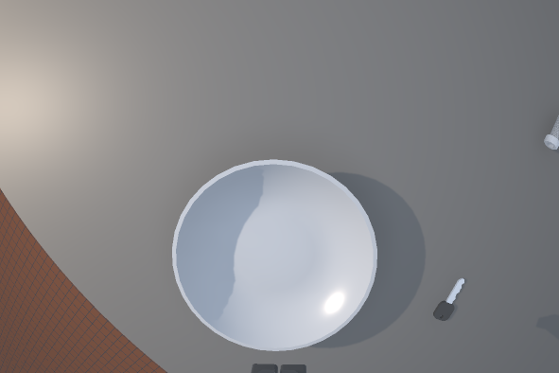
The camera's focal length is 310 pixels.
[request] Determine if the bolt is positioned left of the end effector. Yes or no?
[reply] no
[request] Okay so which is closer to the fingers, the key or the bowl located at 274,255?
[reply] the bowl
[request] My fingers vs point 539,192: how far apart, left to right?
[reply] 0.239m to the right
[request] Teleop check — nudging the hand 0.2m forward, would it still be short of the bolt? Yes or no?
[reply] no
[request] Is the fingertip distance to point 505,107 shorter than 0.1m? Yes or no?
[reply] no
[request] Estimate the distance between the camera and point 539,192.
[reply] 0.242m
